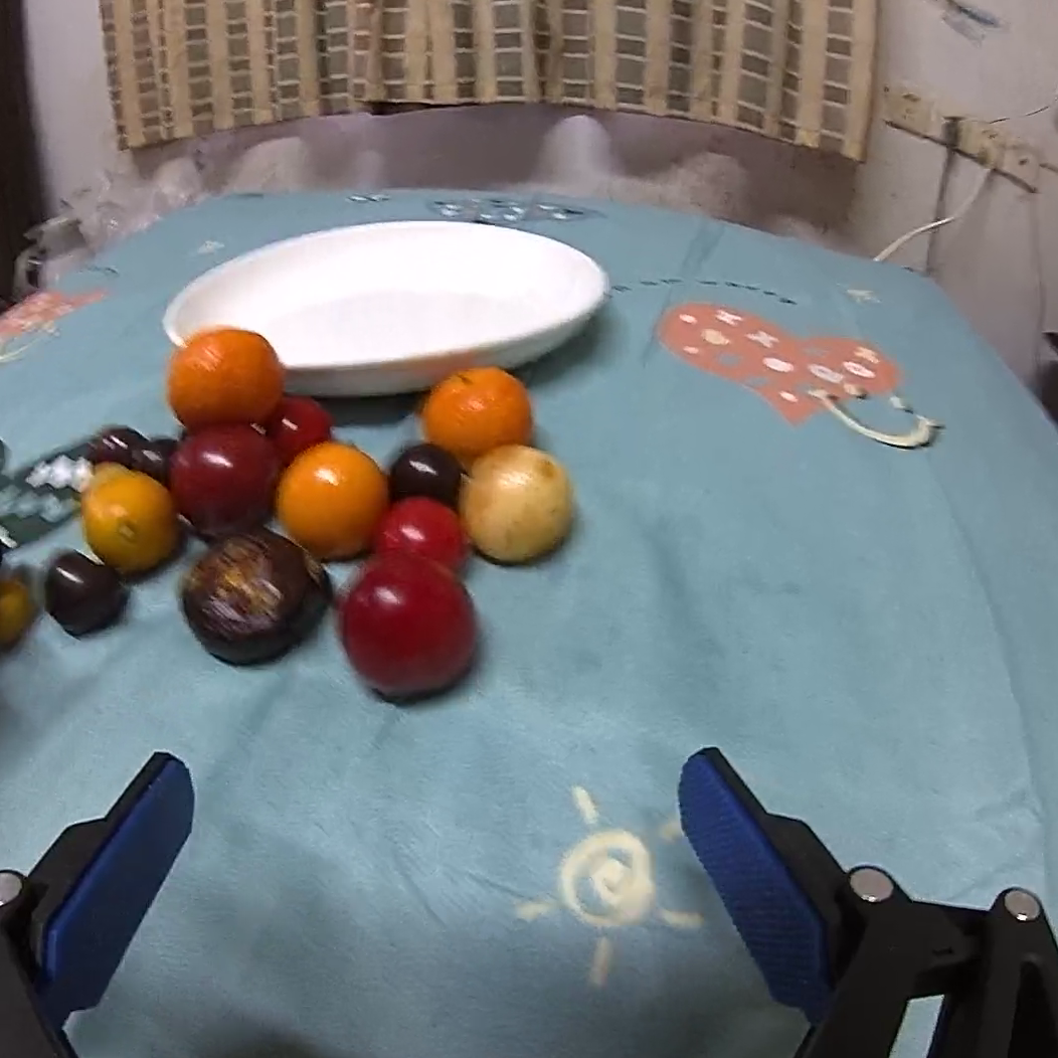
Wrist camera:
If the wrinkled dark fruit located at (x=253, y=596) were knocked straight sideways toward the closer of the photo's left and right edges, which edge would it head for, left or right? left
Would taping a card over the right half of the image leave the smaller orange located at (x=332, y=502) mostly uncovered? yes
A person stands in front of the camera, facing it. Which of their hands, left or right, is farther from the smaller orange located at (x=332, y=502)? left
